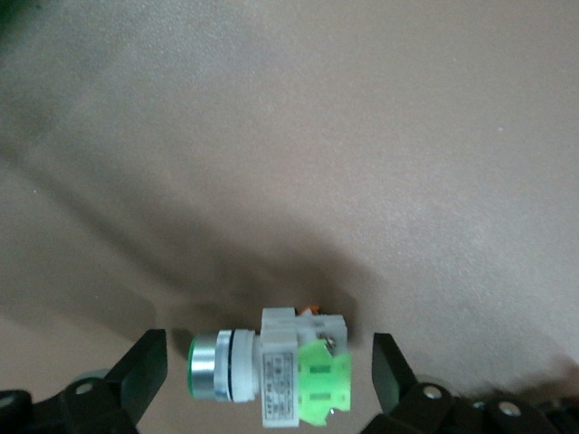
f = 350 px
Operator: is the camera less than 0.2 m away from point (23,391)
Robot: yes
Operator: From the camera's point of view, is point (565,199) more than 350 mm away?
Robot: no
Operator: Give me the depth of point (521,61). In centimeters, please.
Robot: The depth is 13 cm.
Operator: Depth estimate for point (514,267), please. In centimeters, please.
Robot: 15 cm.
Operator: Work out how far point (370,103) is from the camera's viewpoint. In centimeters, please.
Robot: Its depth is about 14 cm.
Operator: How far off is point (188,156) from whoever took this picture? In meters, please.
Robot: Maybe 0.14 m.
